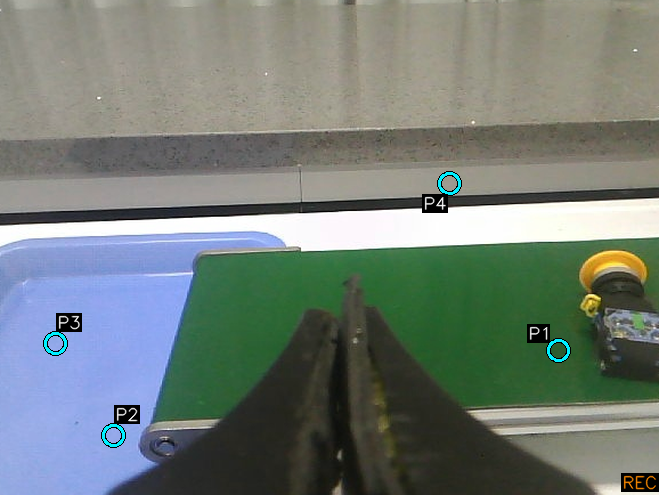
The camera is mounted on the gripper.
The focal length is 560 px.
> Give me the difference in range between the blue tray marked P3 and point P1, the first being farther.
9.7 cm
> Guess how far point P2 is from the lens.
36.1 cm
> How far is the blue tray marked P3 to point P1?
34.8 cm
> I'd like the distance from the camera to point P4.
57.3 cm
